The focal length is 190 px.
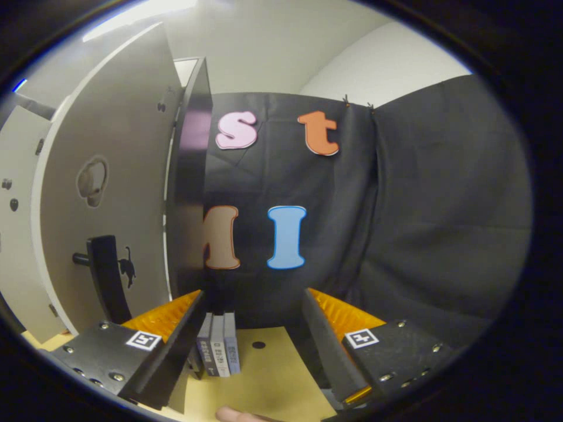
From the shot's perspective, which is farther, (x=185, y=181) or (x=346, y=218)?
(x=346, y=218)

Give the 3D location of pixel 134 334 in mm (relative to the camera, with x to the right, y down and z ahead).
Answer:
(-69, 70, 50)

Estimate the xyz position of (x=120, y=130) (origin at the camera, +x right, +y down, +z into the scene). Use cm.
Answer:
(-18.1, -11.1, 13.7)

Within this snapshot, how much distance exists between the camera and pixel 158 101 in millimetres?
204

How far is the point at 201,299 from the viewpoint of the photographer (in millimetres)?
124

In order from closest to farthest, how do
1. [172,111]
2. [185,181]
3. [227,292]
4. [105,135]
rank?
[105,135]
[172,111]
[185,181]
[227,292]

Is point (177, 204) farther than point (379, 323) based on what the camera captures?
Yes

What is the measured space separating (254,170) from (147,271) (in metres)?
0.649

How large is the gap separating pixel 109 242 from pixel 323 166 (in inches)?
32.58

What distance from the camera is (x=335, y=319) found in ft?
0.319

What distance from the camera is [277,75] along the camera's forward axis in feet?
5.304

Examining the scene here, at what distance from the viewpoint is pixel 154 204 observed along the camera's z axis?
0.251 metres

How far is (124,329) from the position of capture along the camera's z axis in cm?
5.1

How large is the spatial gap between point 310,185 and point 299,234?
0.245 metres

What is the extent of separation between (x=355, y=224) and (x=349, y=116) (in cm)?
62.9

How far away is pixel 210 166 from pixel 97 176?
0.681m

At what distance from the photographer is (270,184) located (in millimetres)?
794

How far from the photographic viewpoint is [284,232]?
79.8 centimetres

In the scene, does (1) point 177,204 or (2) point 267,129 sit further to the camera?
(2) point 267,129

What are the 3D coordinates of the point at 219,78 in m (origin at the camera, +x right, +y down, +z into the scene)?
(-0.630, -1.759, 1.572)

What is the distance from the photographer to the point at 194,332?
0.092m

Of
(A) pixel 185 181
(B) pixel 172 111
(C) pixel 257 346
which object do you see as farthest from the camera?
(C) pixel 257 346

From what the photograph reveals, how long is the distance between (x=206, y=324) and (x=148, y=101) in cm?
63.5
